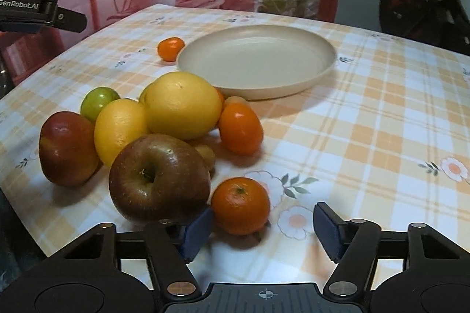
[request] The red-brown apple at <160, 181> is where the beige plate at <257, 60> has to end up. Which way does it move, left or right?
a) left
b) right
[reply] a
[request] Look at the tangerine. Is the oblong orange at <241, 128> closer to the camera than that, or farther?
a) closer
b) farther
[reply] b
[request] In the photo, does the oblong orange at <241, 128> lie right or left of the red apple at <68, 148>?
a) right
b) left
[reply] a
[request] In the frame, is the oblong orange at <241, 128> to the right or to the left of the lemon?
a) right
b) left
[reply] a
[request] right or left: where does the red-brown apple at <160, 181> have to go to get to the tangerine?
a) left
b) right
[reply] b
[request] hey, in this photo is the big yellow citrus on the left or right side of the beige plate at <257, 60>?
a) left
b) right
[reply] a
